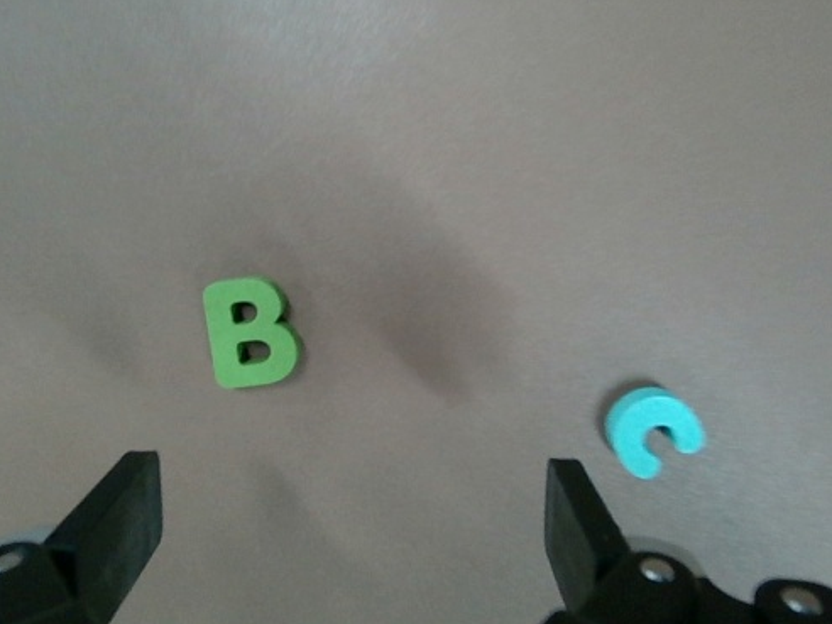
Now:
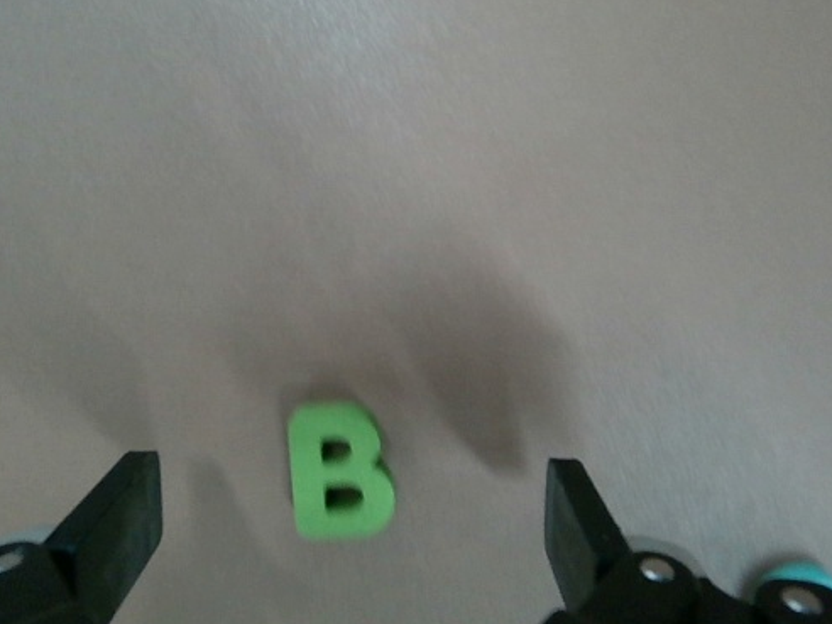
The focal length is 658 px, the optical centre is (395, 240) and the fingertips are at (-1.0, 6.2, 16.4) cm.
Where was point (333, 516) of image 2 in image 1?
[245, 367]
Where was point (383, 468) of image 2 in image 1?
[286, 327]
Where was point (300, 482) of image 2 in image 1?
[216, 340]
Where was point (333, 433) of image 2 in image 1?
[242, 299]
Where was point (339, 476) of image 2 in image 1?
[248, 334]
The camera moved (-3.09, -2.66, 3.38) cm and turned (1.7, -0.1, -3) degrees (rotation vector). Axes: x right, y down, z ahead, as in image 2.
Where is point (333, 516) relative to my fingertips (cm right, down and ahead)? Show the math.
In image 1: (245, 367)
Lens distortion: small
Without the rotation = (245, 367) rotated by (-1.7, 0.1, 3) degrees = (238, 379)
Shift in y = 379 - 516 = -137 px
Pixels from centre = 379 - 240 = 139 px
Depth = (focal length × move down - pixels from centre × move ahead) / shift = (658 × (-2.66) - 139 × 3.38) / (-137) = (-1750.28 - 469.82) / (-137) = -2220.1 / (-137) = 16.2 cm
Right of the camera = (x - centre x) × depth / focal length = (333 - 395) × 16.2 / 658 = -1.5 cm
Down from the camera = (y - centre y) × depth / focal length = (516 - 240) × 16.2 / 658 = 6.8 cm
Offset = (right, down, depth) - fingertips = (-1.5, 6.8, 16.2) - (-1.0, 6.2, 16.4) = (-0.5, 0.6, -0.2) cm
Between the fingers? yes
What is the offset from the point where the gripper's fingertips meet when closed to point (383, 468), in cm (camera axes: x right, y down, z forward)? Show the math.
In image 1: (286, 327)
Lens distortion: small
Without the rotation = (286, 327) rotated by (-1.7, 0.1, 3) degrees = (282, 341)
Shift in y = 341 - 468 = -127 px
Pixels from centre = 341 - 240 = 101 px
Depth = (focal length × move down - pixels from centre × move ahead) / shift = (658 × (-2.66) - 101 × 3.38) / (-127) = (-1750.28 - 341.38) / (-127) = -2091.66 / (-127) = 16.5 cm
Right of the camera = (x - centre x) × depth / focal length = (383 - 395) × 16.5 / 658 = -0.3 cm
Down from the camera = (y - centre y) × depth / focal length = (468 - 240) × 16.5 / 658 = 5.7 cm
Offset = (right, down, depth) - fingertips = (-0.3, 5.7, 16.5) - (-1.0, 6.2, 16.4) = (0.7, -0.5, 0.1) cm
Between the fingers? yes
